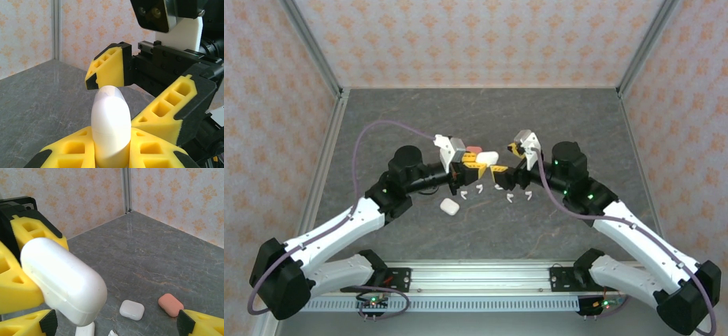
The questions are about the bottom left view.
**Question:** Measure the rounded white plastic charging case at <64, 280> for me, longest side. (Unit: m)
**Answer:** Around 0.058m.

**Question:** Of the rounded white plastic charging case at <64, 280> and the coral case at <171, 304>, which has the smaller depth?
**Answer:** The rounded white plastic charging case.

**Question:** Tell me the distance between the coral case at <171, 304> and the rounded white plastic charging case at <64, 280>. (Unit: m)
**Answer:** Around 0.352m.

